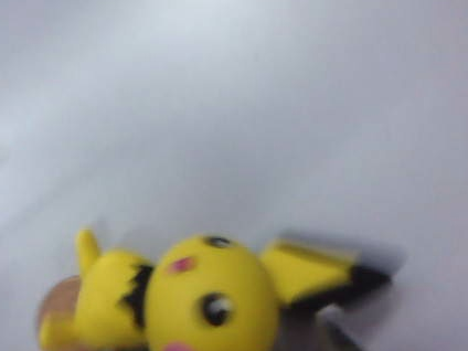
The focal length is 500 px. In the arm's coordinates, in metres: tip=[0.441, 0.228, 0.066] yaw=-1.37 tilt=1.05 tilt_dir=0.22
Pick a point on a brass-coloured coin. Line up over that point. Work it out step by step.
Brass-coloured coin: at (61, 298)
Spot straight below the gripper: (133, 333)
Error right in the image ≈ -0.021 m
Error up in the image ≈ 0.010 m
Image right, in the arm's axes = (cos(yaw), sin(yaw)) = (cos(-1.37), sin(-1.37)) = (0.199, -0.980)
Image up, in the arm's axes = (-sin(yaw), cos(yaw)) = (0.980, 0.199)
Move = error right × image right + error up × image up = -0.021 × (0.199, -0.980) + 0.010 × (0.980, 0.199) = (0.006, 0.023) m
Target = tip + move = (0.441, 0.228) + (0.006, 0.023) = (0.447, 0.251) m
Distance to move = √(0.006² + 0.023²) = 0.024 m
Lined up before moving (within 0.02 m)? 0.024 ≥ 0.02, so no
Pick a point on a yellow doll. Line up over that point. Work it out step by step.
Yellow doll: at (195, 310)
Spot straight below the gripper: (133, 333)
Error right in the image ≈ 0.014 m
Error up in the image ≈ 0.003 m
Image right, in the arm's axes = (cos(yaw), sin(yaw)) = (cos(-1.37), sin(-1.37)) = (0.199, -0.980)
Image up, in the arm's axes = (-sin(yaw), cos(yaw)) = (0.980, 0.199)
Move = error right × image right + error up × image up = 0.014 × (0.199, -0.980) + 0.003 × (0.980, 0.199) = (0.006, -0.013) m
Target = tip + move = (0.441, 0.228) + (0.006, -0.013) = (0.447, 0.215) m
Distance to move = √(0.006² + (-0.013)²) = 0.014 m
Lined up before moving (within 0.02 m)? 0.014 < 0.02, so yes
